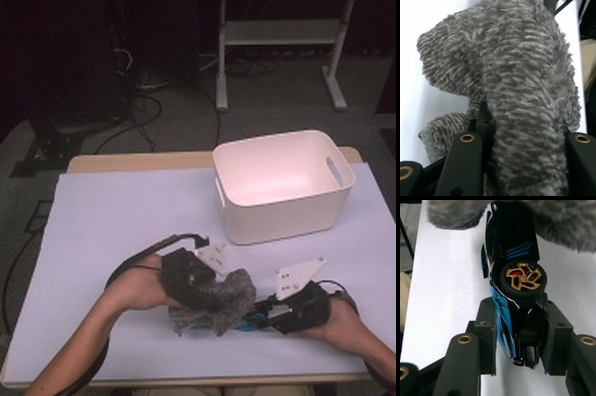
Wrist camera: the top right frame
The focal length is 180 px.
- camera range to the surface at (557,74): 7.8 centimeters
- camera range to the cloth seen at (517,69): 7.6 centimeters
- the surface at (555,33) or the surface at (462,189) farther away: the surface at (555,33)
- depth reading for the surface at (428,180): 6.9 centimeters
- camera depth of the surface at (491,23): 8.6 centimeters
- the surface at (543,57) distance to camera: 7.5 centimeters
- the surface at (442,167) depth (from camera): 7.3 centimeters
